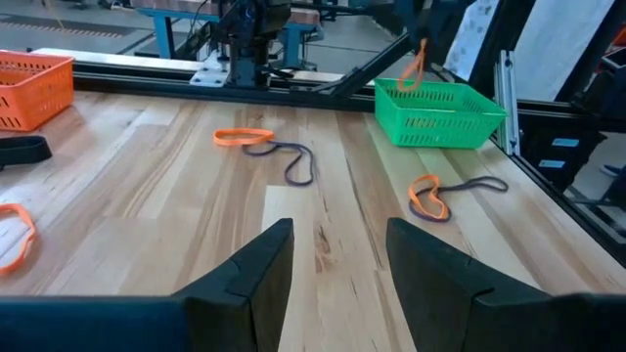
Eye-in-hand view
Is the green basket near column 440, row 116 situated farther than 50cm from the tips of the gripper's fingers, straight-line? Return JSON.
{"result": false}

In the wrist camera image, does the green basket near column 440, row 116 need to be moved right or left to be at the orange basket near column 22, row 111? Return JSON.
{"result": "left"}

